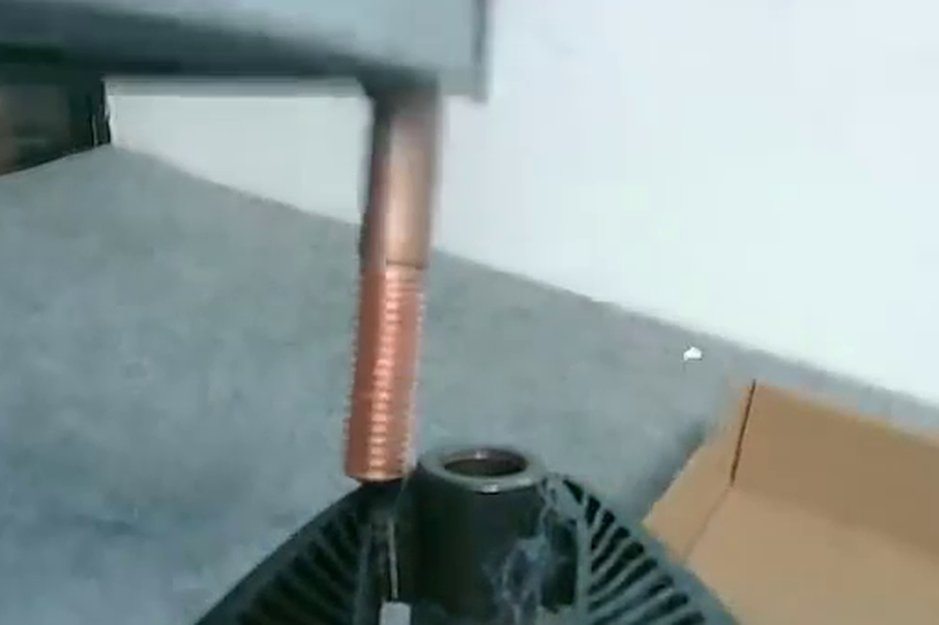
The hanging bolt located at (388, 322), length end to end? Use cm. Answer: About 5.5 cm.
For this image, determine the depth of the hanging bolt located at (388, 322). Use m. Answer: About 0.115 m.
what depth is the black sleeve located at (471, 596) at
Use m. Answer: About 0.111 m.
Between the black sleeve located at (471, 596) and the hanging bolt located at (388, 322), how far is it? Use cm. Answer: About 3.9 cm.
